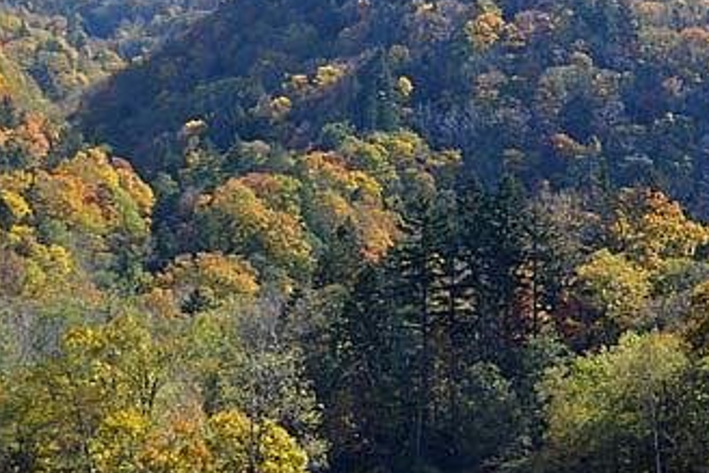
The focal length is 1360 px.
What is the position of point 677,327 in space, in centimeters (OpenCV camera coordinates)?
(1832, 519, 7997)

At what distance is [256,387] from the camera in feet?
249

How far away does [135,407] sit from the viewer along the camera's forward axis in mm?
64096

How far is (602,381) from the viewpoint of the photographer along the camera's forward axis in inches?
2796

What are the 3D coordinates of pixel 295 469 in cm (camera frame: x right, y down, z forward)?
(-308, 1199, 6988)

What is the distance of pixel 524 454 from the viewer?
7795 cm

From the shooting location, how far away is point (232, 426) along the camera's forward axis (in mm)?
70110

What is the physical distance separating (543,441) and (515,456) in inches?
87.7

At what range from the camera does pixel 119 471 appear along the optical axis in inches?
2451

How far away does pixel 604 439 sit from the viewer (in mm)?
67461

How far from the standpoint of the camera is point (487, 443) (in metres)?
80.7

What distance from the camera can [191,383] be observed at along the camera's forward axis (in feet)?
243

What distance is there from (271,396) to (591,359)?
718 inches

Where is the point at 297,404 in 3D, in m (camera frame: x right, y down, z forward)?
(-3.39, 9.90, 79.96)
